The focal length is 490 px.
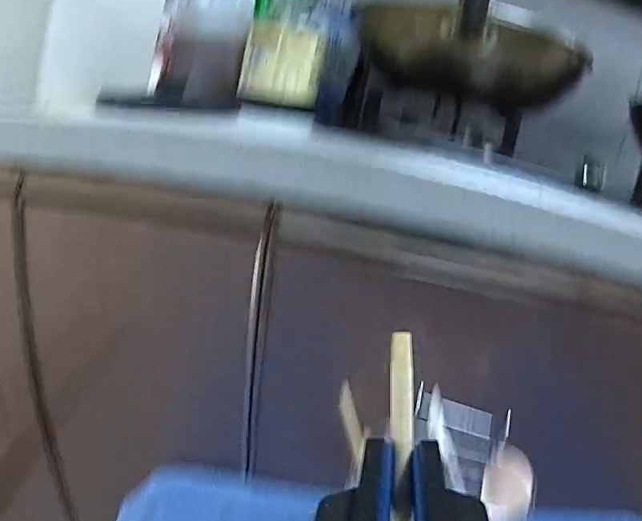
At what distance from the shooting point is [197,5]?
59.9cm

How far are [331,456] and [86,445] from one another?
0.287 m

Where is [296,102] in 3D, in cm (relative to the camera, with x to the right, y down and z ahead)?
(-3.3, -19.0, 57.0)

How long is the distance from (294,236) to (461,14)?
270 mm

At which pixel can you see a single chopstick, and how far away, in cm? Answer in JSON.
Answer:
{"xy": [401, 393], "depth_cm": 12.0}

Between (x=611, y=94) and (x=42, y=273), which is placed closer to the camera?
(x=42, y=273)

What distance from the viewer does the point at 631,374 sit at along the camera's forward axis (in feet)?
1.275

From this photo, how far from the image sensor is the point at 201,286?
409 mm

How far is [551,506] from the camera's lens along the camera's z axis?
45.2 cm

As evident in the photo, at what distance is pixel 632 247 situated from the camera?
0.342m

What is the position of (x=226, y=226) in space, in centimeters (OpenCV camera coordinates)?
(-7.6, -2.8, 38.9)

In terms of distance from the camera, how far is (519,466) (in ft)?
1.076

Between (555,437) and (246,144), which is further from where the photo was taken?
(555,437)

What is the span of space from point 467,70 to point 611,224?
0.876ft

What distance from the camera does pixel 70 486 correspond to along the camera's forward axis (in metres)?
0.521

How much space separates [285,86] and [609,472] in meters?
0.576

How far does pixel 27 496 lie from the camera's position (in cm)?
54.6

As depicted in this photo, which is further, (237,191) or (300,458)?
(300,458)
